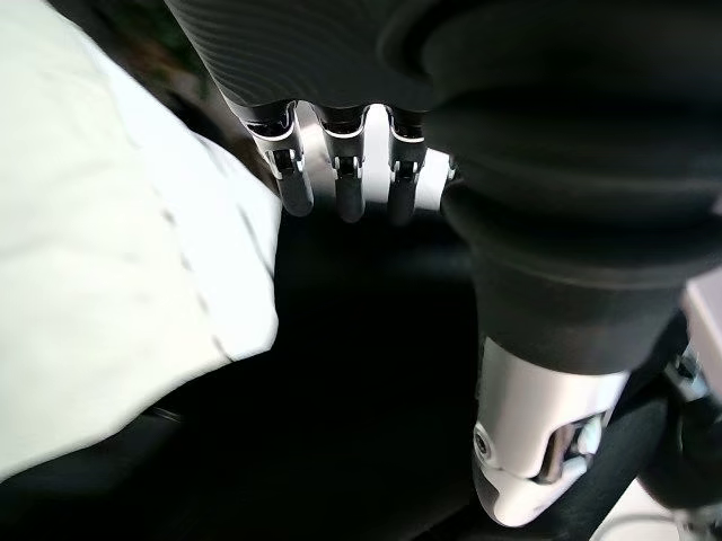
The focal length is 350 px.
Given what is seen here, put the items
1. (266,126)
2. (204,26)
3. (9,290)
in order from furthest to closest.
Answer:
(9,290), (266,126), (204,26)

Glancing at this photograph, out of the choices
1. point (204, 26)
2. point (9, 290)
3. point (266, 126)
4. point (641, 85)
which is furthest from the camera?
point (9, 290)

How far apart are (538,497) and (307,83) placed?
0.10 meters

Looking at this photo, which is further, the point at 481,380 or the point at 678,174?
the point at 481,380

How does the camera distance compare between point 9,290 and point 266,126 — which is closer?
point 266,126

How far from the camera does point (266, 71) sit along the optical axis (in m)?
0.07

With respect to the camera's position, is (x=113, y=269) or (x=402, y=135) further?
(x=113, y=269)

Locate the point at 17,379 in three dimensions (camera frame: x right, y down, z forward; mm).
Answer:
(-337, 85, 335)

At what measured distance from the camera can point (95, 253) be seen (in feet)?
1.57

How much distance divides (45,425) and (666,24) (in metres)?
0.48

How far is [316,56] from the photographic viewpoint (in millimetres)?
66

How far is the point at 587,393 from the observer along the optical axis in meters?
0.06

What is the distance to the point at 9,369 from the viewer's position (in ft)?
1.09

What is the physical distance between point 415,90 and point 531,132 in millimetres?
27

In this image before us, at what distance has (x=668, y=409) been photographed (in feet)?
0.67

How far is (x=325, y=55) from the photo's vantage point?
0.06 metres

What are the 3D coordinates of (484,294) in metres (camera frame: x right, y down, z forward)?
(0.021, 0.001, 0.065)

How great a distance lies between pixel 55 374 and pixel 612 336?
19.10 inches

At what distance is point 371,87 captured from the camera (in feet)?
0.23

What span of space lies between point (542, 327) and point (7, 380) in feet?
1.51

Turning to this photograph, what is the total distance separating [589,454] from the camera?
0.07 m

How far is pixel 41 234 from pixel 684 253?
22.51 inches

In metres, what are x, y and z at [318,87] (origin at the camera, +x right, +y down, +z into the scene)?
(-0.011, -0.042, 0.074)
